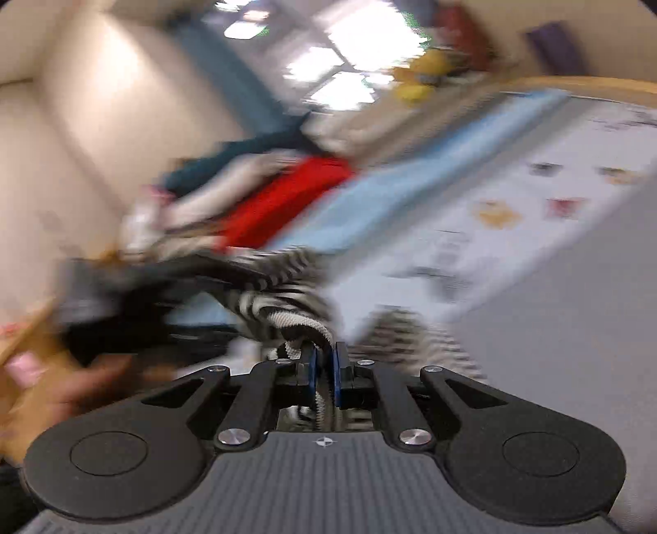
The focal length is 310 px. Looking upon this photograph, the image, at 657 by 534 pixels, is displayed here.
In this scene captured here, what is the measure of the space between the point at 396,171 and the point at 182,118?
116.6 centimetres

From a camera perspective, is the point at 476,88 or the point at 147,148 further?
the point at 147,148

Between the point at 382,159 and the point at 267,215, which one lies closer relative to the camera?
the point at 267,215

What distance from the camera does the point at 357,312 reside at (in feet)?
2.00

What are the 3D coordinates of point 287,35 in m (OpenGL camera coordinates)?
(-0.290, 1.779, -1.748)

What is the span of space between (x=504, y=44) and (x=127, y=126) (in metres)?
1.98

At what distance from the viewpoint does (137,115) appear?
128.9 cm

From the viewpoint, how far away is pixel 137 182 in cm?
149.2

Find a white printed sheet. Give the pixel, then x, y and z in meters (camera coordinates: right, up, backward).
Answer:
(534, 214), at (0.366, 0.110, -0.445)

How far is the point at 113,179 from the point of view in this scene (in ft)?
4.83

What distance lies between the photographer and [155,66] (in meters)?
1.21

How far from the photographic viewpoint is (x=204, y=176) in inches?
45.85

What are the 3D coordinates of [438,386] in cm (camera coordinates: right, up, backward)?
(3.1, -3.0, -7.6)

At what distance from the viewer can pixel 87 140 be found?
1.33m

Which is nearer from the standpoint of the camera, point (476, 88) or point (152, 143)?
point (476, 88)

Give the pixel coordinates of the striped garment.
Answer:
(283, 304)

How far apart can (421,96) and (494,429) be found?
4.831 ft

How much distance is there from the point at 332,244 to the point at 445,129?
0.76 meters

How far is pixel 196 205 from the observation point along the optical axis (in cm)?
114.1
